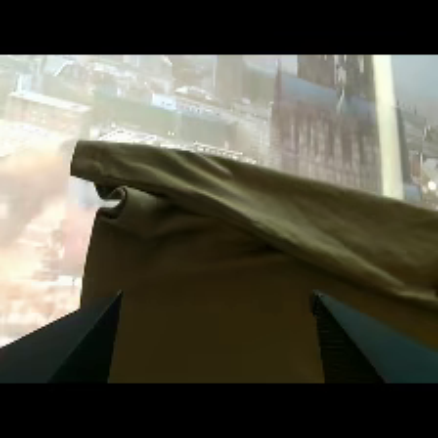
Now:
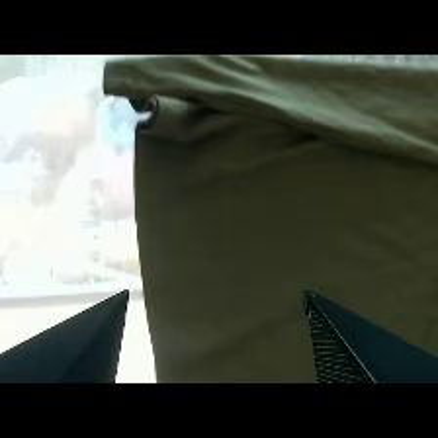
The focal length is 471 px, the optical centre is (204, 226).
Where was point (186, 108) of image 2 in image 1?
[155, 203]
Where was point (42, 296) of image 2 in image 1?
out of view
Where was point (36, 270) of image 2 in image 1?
out of view
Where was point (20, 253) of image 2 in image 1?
out of view
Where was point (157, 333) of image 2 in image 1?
out of view
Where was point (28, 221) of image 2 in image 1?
out of view
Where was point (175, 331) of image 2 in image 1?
out of view
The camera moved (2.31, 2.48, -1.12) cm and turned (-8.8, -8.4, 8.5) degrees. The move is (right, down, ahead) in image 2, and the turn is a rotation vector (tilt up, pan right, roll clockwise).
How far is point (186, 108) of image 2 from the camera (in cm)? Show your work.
Match in image 1: (155, 203)
Lens distortion: small
Without the rotation = (155, 203) rotated by (8.8, 8.4, -8.5) degrees = (216, 132)
Disparity in x = 216 − 186 = 30 px
Pixels from centre = 216 − 204 = 12 px
Depth = (focal length × move right − pixels from centre × move ahead) / disparity = (471 × 2.31 − 12 × (-1.12)) / 30 = (1088.01 − (-13.44)) / 30 = 1101.45 / 30 = 36.7 cm
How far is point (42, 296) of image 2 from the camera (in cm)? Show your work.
Match in image 1: out of view, so can't triangulate
Depth ≈ 36.1 cm
